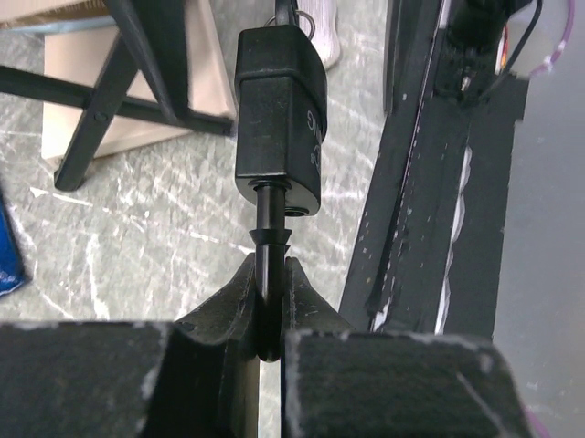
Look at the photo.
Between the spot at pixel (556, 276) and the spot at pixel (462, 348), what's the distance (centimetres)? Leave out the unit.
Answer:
43.1
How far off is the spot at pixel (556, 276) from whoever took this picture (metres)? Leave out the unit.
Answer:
0.373
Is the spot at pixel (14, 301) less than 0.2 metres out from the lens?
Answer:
No.
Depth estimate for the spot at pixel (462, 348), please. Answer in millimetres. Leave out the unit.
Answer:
35
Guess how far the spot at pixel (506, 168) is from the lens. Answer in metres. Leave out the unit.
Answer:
0.417
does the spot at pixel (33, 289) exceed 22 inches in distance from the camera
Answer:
No.
